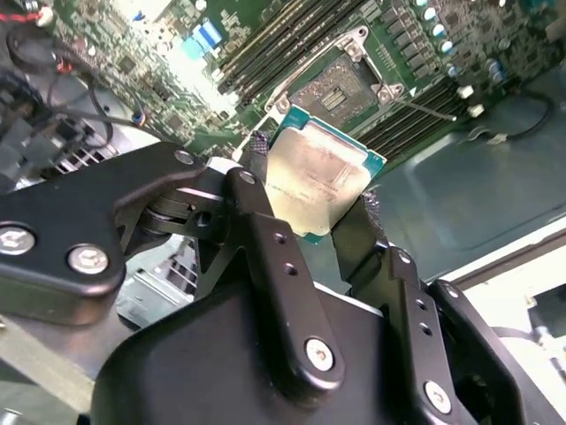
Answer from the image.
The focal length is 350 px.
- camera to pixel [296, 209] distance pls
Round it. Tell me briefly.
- The camera sees pixel [296, 209] at a depth of 6 inches.
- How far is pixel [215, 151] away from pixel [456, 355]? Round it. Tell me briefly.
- Pixel [456, 355] lies at a distance from pixel [215, 151] of about 11 inches.
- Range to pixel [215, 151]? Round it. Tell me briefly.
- Relative to the camera, pixel [215, 151] sits at a depth of 13 inches.
